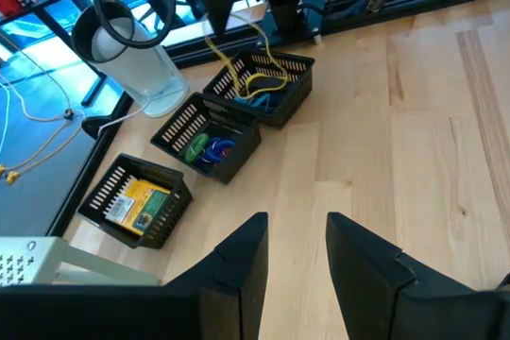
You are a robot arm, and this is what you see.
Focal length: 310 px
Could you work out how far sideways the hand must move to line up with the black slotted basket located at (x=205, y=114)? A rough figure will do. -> 12 centimeters left
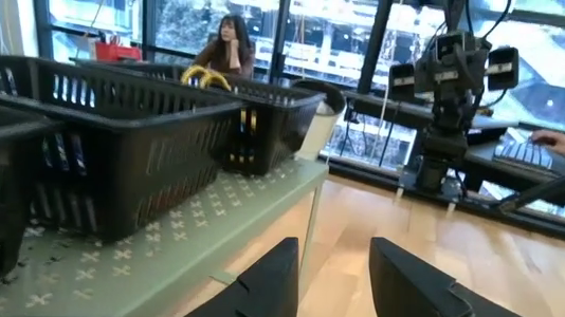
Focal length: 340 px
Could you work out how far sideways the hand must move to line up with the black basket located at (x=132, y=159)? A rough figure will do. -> 8 centimeters left
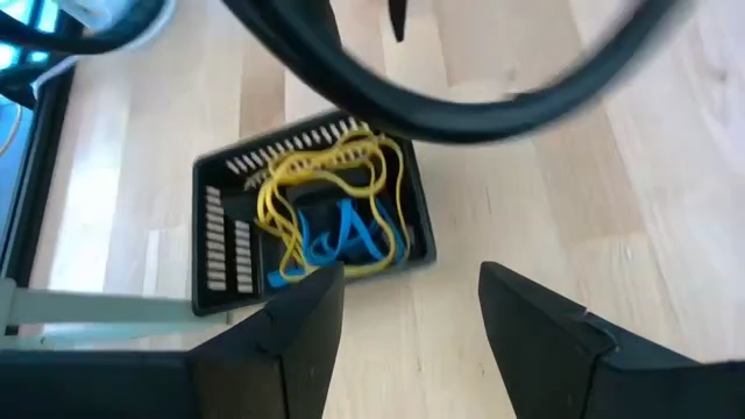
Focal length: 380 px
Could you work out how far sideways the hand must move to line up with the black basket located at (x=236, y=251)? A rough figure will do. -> 11 centimeters left
